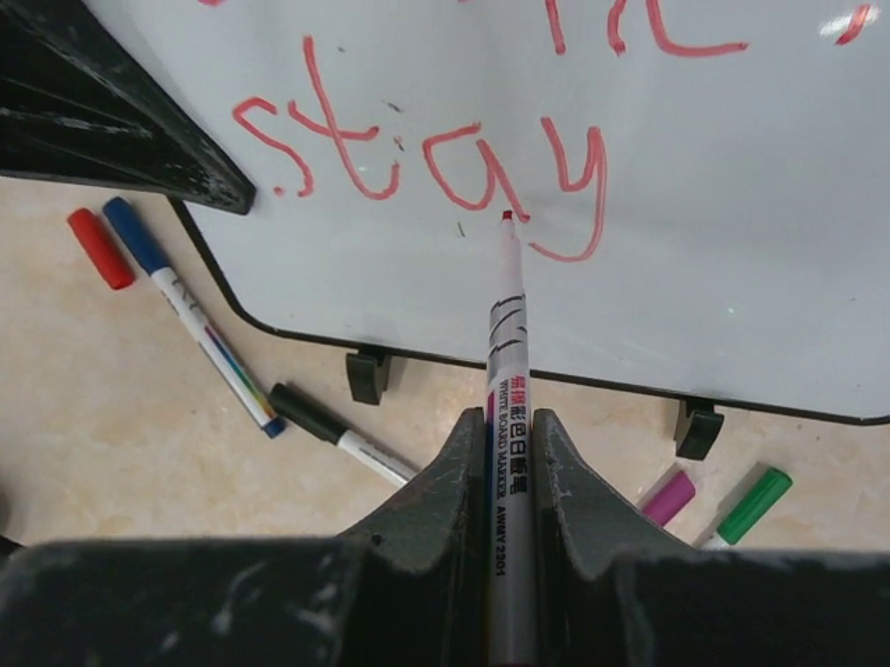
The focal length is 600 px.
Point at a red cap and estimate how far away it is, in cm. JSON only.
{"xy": [86, 225], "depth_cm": 29.6}
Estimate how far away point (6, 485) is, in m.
0.319
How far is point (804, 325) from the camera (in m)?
0.216
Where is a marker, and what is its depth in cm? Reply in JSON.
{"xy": [124, 218], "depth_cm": 29.4}
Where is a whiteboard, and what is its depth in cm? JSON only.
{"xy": [853, 156], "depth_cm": 15.9}
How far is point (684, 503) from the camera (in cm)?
28.3
